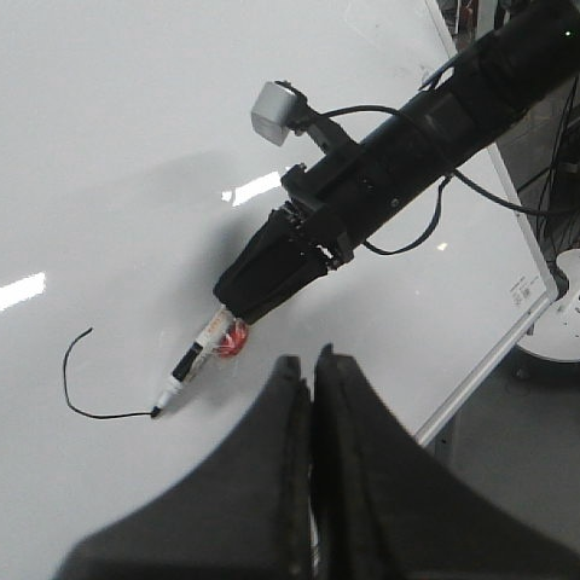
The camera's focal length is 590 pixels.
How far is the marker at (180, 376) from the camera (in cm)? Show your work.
Physical size ≈ 8.7 cm
Edge pixels: (151, 415), (228, 312)
Size in pixels = √((228 − 151)² + (415 − 312)²) = 129 px
Depth = focal length × physical size / size in pixels = 590 × 8.7 / 129 = 39.8 cm
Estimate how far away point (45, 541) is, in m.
0.350
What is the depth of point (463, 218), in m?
0.693
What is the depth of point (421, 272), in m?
0.619
